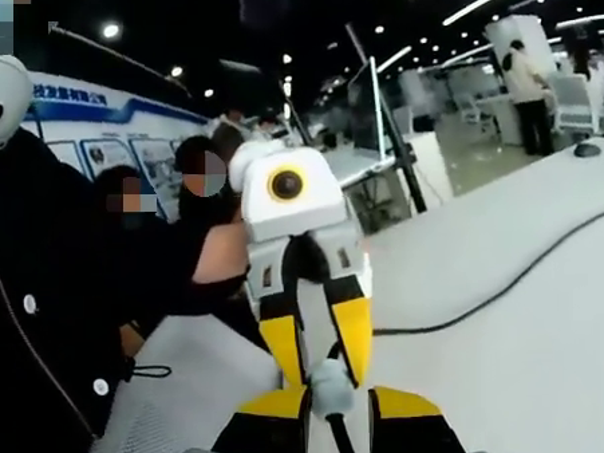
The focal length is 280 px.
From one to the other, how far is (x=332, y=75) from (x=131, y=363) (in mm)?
5001

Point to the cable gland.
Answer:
(332, 387)

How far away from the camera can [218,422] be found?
25.3 cm

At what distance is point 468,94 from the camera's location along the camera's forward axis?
13.013ft

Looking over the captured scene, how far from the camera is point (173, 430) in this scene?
0.21 meters

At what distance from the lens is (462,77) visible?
395.9 centimetres

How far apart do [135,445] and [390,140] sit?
818 millimetres

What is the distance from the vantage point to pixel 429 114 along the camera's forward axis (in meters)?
4.43

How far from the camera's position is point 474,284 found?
336 mm

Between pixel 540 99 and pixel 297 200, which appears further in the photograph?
pixel 540 99

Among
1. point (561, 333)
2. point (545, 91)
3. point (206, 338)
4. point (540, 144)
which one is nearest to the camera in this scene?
point (561, 333)

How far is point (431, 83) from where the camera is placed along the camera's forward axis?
427.0cm

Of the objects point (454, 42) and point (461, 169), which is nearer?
point (461, 169)

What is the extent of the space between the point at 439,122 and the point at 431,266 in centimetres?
487.1

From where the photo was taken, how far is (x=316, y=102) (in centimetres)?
452.6

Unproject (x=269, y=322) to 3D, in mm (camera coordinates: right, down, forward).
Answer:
(-19, 54, 154)

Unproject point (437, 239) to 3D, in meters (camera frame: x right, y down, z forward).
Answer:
(0.258, 0.021, 0.499)

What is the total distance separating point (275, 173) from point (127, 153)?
2.67 m
